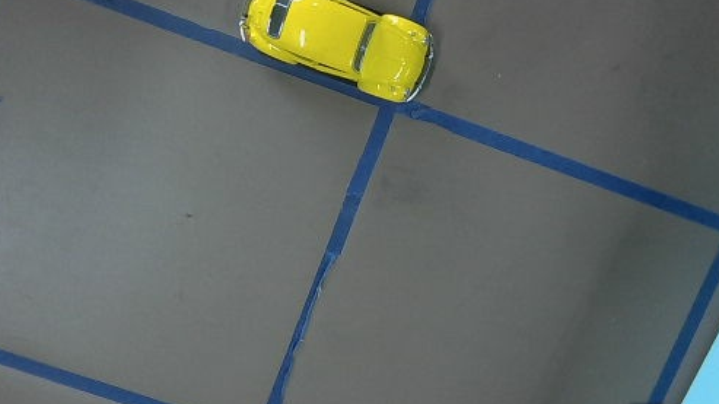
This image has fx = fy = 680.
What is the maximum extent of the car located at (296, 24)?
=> 114 millimeters
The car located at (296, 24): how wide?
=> 43 millimeters
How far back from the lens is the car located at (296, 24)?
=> 374 millimeters
